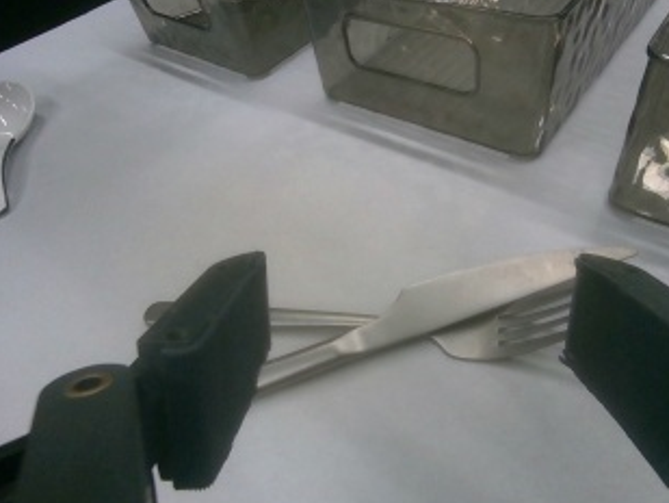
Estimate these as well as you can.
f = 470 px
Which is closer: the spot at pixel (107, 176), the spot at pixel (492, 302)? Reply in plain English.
It looks like the spot at pixel (492, 302) is nearer.
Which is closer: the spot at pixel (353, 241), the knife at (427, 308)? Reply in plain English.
It looks like the knife at (427, 308) is nearer.
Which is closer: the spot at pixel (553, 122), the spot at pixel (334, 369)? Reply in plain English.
It looks like the spot at pixel (334, 369) is nearer.
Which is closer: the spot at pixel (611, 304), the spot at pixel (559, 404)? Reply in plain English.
It looks like the spot at pixel (611, 304) is nearer.
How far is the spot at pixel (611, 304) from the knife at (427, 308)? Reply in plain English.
Around 0.114m, point to point.
